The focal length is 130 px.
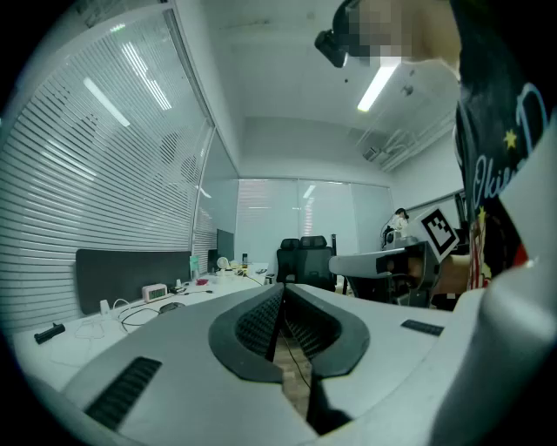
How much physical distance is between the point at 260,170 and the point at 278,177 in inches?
15.76

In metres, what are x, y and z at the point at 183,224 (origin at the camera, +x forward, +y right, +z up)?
(0.920, -0.794, -0.022)

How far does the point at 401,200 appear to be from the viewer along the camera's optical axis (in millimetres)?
2667

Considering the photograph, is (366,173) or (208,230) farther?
(366,173)

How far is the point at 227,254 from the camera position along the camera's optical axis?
151.4 centimetres

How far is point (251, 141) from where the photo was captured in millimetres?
2608

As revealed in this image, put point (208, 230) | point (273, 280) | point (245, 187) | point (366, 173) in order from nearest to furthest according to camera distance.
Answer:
point (208, 230) → point (273, 280) → point (245, 187) → point (366, 173)

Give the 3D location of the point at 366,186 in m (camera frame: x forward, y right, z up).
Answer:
(2.778, 2.052, 0.834)

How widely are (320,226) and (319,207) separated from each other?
37.1 cm

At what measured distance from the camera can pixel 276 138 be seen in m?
2.67

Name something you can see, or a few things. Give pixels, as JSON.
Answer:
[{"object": "mouse", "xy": [168, 307]}]

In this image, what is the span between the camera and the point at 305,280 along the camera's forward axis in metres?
1.55

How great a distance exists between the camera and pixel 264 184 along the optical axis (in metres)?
2.55

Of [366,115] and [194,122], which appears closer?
[194,122]

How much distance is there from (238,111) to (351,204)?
2936 millimetres

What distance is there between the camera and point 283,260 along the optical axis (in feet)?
7.22

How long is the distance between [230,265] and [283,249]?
96.8cm

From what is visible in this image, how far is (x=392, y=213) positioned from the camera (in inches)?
107.18
